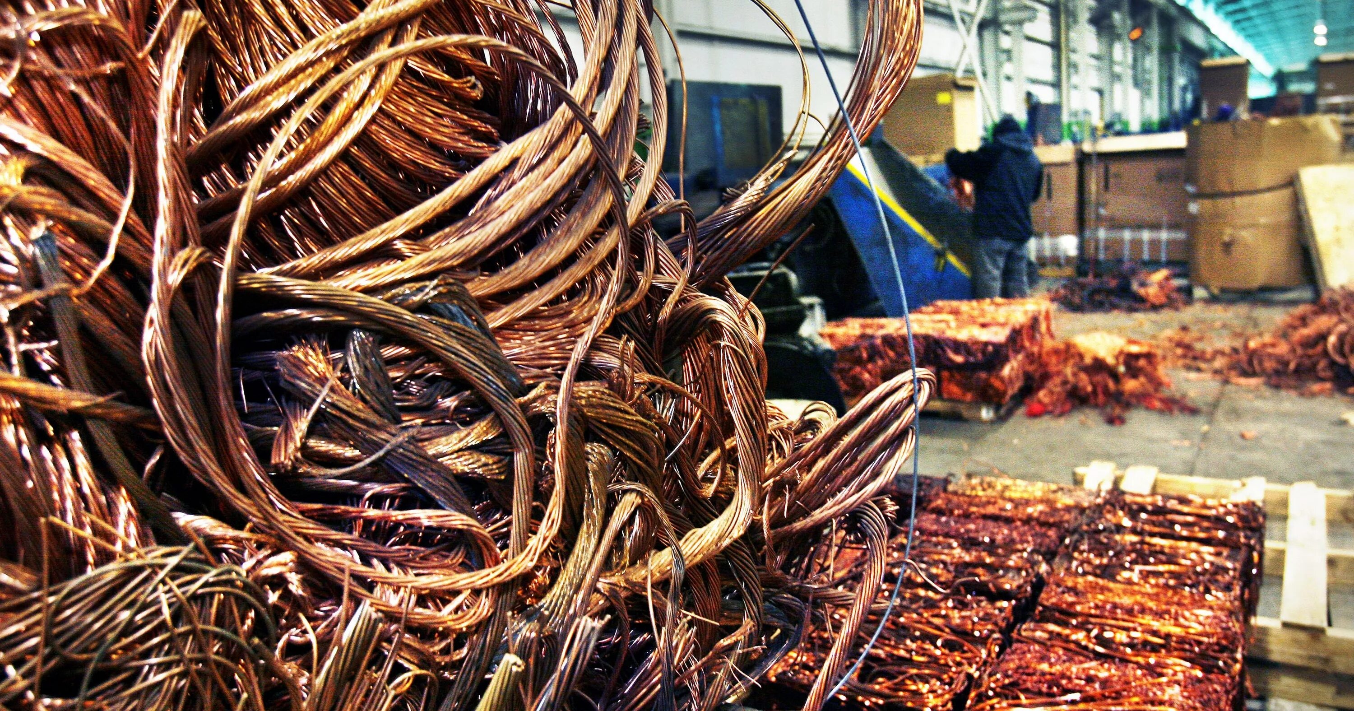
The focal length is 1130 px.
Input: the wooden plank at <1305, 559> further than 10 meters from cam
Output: no
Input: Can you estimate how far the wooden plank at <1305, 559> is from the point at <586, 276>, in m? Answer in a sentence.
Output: The point at <586, 276> and the wooden plank at <1305, 559> are 3.61 meters apart.
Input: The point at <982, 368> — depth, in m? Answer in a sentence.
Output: Looking through the camera, the point at <982, 368> is about 7.26 meters away.
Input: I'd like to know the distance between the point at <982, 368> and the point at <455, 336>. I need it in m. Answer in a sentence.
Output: From the point at <982, 368> to the point at <455, 336> it is 5.00 meters.
